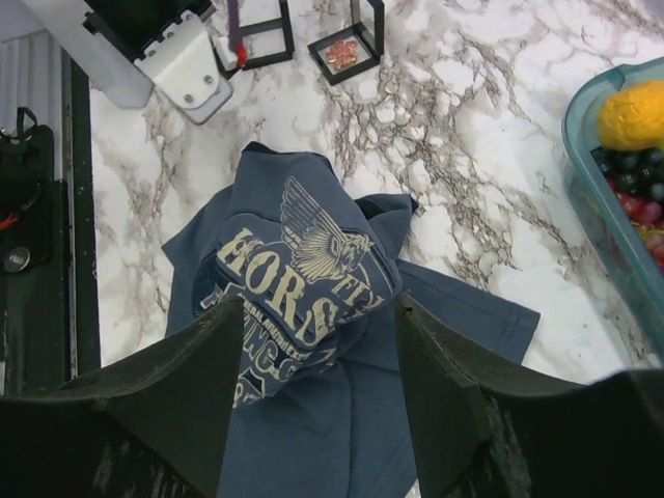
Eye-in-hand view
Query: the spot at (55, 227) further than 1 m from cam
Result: No.
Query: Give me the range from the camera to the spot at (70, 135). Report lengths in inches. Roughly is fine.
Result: Approximately 21 in.
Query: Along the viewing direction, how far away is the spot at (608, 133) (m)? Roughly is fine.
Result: Approximately 0.36 m.
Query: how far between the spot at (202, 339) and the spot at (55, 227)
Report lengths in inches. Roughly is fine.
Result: Approximately 19 in.
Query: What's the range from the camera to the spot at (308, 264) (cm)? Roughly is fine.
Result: Approximately 32 cm.
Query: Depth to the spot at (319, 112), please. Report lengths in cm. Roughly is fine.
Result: Approximately 49 cm.
